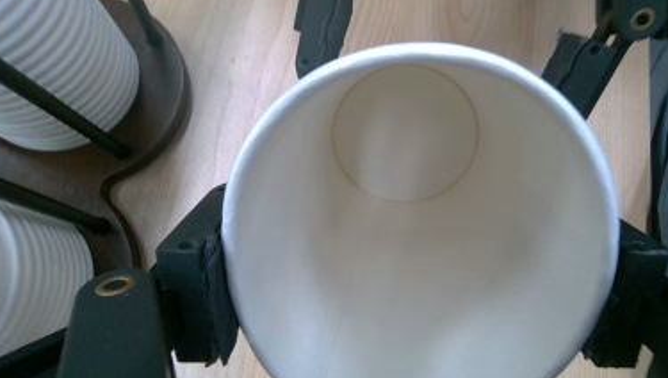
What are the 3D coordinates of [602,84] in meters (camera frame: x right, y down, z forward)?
(0.075, -0.029, 0.105)

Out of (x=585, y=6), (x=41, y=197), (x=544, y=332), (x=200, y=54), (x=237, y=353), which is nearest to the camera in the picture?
(x=544, y=332)

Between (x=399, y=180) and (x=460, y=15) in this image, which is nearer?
(x=399, y=180)

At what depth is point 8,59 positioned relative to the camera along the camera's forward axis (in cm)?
13.5

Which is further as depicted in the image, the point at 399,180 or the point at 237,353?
the point at 237,353

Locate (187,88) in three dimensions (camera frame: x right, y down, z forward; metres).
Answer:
(-0.079, -0.055, 0.213)

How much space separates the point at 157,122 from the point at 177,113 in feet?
0.035

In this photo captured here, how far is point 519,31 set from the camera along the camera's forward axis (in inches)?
9.58

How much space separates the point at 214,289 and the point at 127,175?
0.533ft

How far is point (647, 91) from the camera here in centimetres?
23.8

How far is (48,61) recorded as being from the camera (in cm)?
14.6

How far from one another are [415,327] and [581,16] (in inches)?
10.47

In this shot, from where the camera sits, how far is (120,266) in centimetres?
18.0

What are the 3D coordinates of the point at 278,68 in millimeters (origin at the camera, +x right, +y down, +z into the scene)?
(-32, -69, 224)

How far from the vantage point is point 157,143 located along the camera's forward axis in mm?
198

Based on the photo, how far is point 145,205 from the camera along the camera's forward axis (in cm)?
19.9

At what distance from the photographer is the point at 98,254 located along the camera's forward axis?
0.590 feet

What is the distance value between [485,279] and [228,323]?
0.171 ft

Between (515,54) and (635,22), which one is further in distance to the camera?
(515,54)

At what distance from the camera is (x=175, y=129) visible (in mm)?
207

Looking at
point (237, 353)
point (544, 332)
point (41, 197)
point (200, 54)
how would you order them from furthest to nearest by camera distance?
point (200, 54) > point (237, 353) > point (41, 197) > point (544, 332)

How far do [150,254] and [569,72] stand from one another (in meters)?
0.190

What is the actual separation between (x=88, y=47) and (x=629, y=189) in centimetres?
28.7
